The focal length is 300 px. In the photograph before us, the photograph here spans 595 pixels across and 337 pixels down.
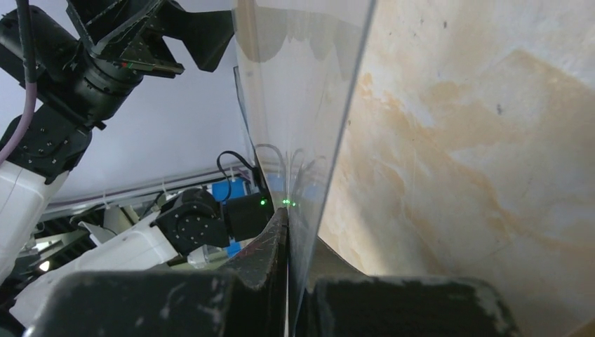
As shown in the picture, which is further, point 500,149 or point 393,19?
point 393,19

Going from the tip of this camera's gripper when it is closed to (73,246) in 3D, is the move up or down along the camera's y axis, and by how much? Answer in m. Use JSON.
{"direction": "down", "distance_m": 0.169}

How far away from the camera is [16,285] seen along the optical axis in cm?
38.8

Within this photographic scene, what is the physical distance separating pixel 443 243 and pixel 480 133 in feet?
0.117

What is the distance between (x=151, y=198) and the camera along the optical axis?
76.8cm

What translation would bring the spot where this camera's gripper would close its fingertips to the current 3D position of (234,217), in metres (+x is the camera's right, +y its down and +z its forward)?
(-0.080, 0.042, 0.258)

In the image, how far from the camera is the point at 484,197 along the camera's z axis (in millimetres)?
68

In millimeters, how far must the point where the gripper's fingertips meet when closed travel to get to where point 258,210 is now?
272

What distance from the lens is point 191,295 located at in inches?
1.25

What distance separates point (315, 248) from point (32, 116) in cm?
36.2

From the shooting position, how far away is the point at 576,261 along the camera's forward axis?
0.051 metres

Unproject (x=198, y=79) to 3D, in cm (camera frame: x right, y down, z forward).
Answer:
(-19.5, -17.8, 59.4)

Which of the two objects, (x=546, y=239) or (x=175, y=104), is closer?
(x=546, y=239)

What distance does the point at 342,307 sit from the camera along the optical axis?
1.23 inches

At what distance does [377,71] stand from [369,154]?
33 mm

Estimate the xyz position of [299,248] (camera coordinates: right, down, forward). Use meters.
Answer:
(0.001, 0.024, 0.093)

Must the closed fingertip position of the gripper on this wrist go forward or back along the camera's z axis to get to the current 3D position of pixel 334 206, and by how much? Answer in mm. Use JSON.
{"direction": "forward", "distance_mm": 28}

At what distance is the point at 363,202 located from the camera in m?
0.135

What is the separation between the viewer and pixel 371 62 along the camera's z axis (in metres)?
0.101

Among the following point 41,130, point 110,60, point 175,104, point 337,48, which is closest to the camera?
point 337,48

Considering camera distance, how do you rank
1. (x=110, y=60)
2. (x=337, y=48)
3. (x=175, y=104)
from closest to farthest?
(x=337, y=48), (x=110, y=60), (x=175, y=104)

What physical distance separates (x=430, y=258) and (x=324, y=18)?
0.327 ft

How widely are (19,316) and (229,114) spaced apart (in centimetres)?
47.4

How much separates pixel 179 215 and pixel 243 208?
83 mm

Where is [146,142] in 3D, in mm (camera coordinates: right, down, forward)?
(-334, -61, 665)

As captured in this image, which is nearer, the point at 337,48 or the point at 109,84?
the point at 337,48

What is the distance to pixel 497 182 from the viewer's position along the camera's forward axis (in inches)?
2.50
